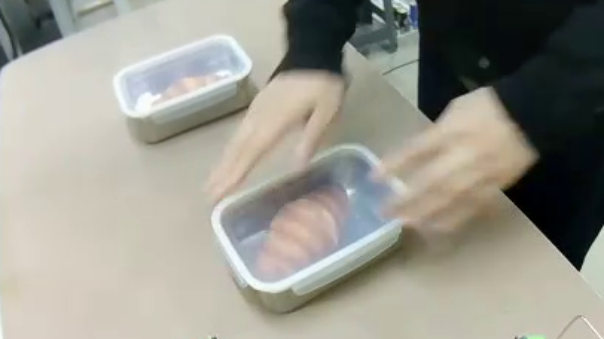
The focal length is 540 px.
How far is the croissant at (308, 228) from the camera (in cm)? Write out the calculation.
Real span ≈ 10.2 cm
Endpoints: (261, 252), (347, 209)
Apparent span = sqrt((347 - 261)^2 + (252 - 209)^2) = 96 px
Depth = focal length * real span / apparent span = 540 * 10.2 / 96 = 57.4 cm
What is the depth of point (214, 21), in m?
0.947
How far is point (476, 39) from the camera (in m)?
0.639
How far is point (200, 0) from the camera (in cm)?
101.7
